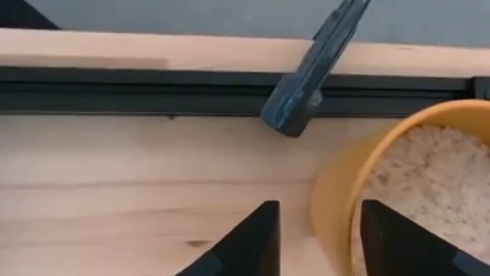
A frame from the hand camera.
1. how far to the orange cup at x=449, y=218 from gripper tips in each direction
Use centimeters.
Right: 5 cm; down: 1 cm; forward: 2 cm.
